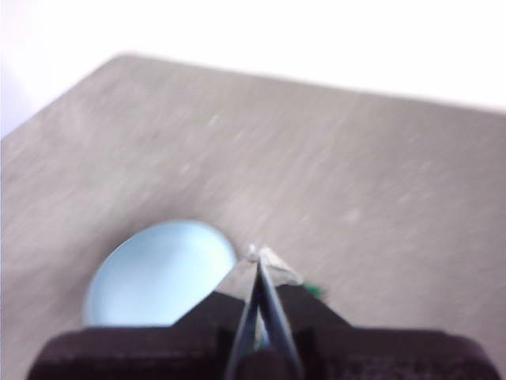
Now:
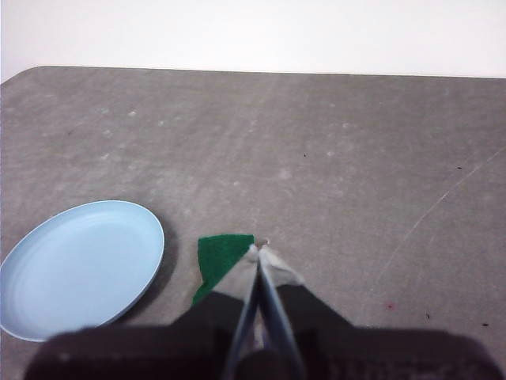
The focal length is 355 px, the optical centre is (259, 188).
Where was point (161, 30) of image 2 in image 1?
[248, 35]
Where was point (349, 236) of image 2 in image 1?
[413, 300]
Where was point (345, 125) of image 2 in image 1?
[425, 166]
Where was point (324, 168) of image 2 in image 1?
[396, 216]
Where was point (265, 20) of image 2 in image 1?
[355, 37]
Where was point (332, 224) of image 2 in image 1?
[397, 283]
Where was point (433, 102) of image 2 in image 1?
out of view
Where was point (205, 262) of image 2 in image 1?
hidden
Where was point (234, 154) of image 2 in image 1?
[306, 184]
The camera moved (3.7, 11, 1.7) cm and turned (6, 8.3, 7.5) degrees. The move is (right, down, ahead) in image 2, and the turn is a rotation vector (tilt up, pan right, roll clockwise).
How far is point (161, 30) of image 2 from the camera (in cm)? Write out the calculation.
Match in image 1: (248, 35)
Lens distortion: small
Corrected for the turn = (248, 35) rotated by (-6, -8.3, -7.5) degrees = (180, 81)
Parallax in y = 81 - 30 = 51 px
Pixels from centre = 81 - 188 = -107 px
Depth = (focal length · move down - pixels from centre · move ahead) / parallax = (355 · 11 - (-107) · 1.7) / 51 = (3905 - (-181.9)) / 51 = 4086.9 / 51 = 80.1 cm
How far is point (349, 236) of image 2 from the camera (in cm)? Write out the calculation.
Match in image 1: (413, 300)
Lens distortion: small
Corrected for the turn = (413, 300) rotated by (-6, -8.3, -7.5) degrees = (375, 317)
Parallax in y = 317 - 236 = 81 px
Pixels from centre = 317 - 188 = 129 px
Depth = (focal length · move down - pixels from centre · move ahead) / parallax = (355 · 11 - 129 · 1.7) / 81 = (3905 - 219.3) / 81 = 3685.7 / 81 = 45.5 cm
